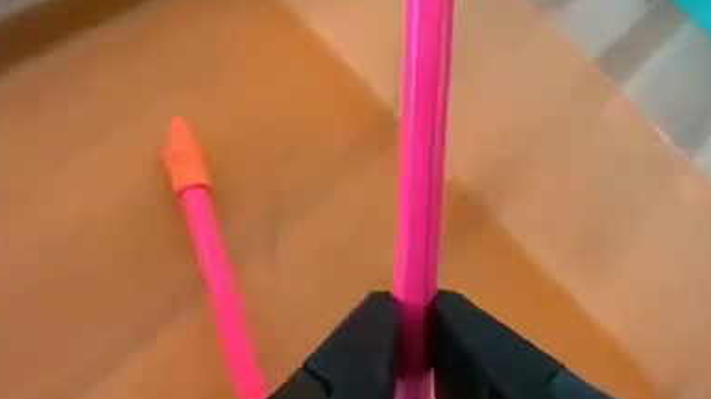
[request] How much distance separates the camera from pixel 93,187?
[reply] around 7.2 inches
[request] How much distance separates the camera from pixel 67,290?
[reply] around 6.7 inches
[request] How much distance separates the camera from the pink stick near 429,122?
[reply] around 3.7 inches
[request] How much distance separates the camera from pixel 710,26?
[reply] around 11.9 inches
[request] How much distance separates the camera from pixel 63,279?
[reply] around 6.7 inches
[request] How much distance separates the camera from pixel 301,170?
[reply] around 8.1 inches
